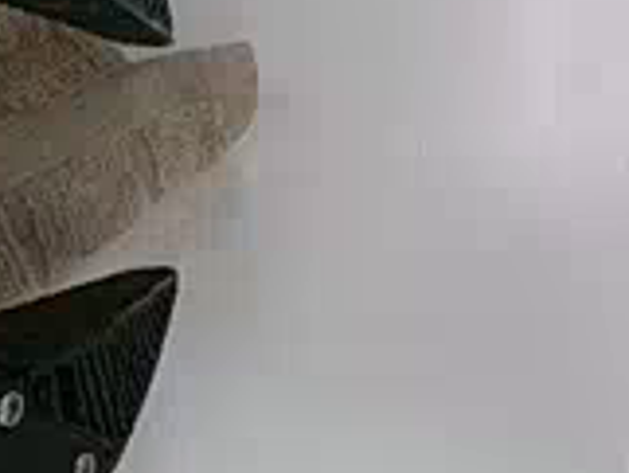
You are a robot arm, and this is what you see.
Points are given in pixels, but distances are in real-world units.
distance from the point at (209, 33) to the point at (228, 302): 8.1 cm
depth reading for the point at (209, 33): 26.3 cm
dist the point at (271, 295) to the point at (490, 232): 8.0 cm
